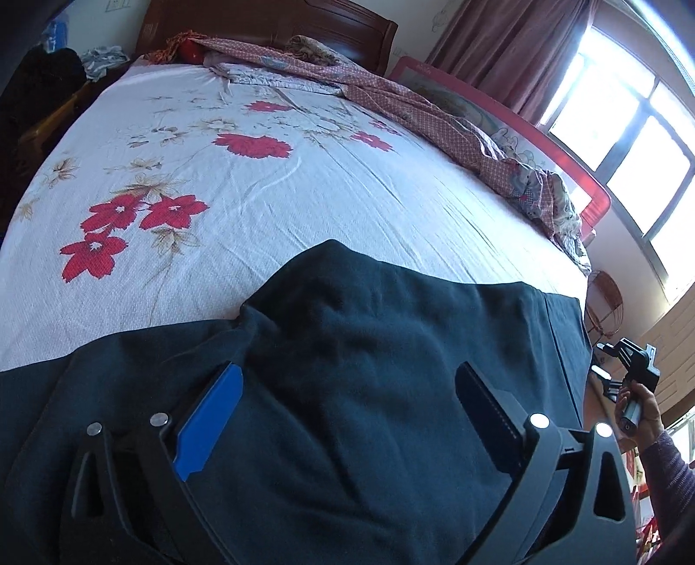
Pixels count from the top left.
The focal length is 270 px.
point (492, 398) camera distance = 0.078 m.
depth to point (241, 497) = 0.077 m.
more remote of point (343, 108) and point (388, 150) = Point (343, 108).
